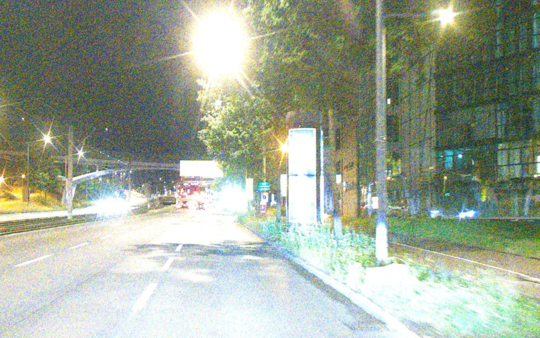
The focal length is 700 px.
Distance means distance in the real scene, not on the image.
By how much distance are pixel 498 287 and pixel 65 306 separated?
5872 mm

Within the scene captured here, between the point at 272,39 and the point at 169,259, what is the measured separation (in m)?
6.27

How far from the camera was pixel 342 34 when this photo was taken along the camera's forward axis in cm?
1946

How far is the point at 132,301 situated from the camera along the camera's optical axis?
10179mm

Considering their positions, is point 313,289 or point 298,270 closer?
point 313,289

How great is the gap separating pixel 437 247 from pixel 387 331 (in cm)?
1387

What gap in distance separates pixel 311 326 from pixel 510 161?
52620mm

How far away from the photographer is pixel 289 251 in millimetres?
21018

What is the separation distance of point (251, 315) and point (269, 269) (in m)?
6.76

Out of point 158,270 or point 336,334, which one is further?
point 158,270

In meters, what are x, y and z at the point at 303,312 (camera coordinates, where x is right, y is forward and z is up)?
(0.46, 9.63, -1.88)

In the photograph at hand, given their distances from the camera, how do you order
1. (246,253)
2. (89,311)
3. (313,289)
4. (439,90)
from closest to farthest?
(89,311)
(313,289)
(246,253)
(439,90)

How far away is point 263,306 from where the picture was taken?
10131 mm

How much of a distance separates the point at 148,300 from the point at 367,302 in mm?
3274

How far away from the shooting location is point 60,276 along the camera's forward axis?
44.2 feet

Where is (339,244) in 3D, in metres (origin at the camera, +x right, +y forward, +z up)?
(1.79, 18.13, -1.85)

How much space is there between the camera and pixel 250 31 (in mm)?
18151

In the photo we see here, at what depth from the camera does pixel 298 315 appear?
9543 mm

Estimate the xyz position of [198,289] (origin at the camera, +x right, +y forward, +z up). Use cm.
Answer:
(-122, 1190, -196)

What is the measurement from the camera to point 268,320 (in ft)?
29.5

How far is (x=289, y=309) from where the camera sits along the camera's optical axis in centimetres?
986

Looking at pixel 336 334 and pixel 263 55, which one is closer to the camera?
pixel 336 334

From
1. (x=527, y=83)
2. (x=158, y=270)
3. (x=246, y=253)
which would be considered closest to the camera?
(x=158, y=270)
